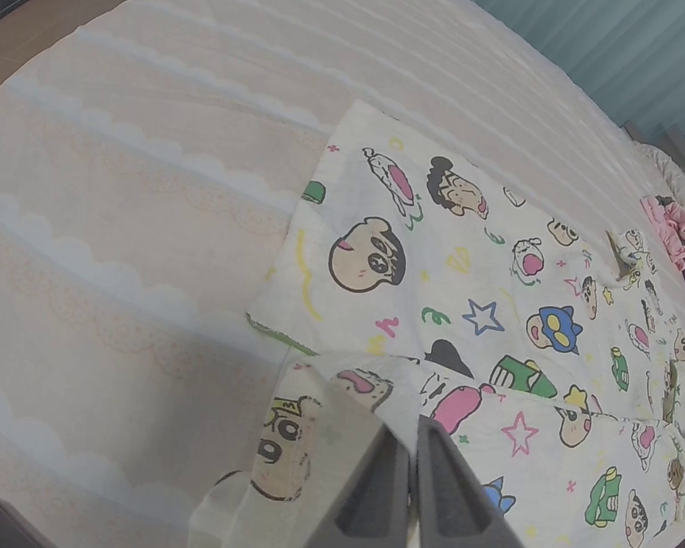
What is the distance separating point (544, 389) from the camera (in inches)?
6.10

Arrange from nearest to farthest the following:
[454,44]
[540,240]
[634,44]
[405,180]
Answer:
[405,180] < [540,240] < [454,44] < [634,44]

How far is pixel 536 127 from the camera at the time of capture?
0.382 meters

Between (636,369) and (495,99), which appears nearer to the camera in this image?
(636,369)

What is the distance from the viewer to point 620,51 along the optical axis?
830 millimetres

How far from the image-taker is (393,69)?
29.1 centimetres

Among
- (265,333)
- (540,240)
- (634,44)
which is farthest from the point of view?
(634,44)

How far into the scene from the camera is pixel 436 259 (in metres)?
0.183

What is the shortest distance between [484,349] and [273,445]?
0.125 metres

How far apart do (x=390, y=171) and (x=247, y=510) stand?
0.205 metres

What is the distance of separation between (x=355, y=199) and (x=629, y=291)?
0.377 m

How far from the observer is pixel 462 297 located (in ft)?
0.576

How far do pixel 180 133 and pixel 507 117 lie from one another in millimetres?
401

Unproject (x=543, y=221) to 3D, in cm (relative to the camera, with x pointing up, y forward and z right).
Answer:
(5.3, 24.9, 19.6)

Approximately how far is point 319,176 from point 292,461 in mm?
153

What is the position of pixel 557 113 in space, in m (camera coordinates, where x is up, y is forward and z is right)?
(0.350, 0.480, 0.441)

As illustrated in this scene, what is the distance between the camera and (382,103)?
252mm

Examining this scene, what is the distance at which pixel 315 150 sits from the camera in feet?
0.650

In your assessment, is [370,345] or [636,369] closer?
[370,345]

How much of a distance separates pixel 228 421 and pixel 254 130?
0.557 ft

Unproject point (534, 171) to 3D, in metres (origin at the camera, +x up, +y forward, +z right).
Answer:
(0.128, 0.308, 0.232)

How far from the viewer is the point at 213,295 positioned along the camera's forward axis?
0.139 metres

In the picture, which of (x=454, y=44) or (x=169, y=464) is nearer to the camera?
(x=169, y=464)
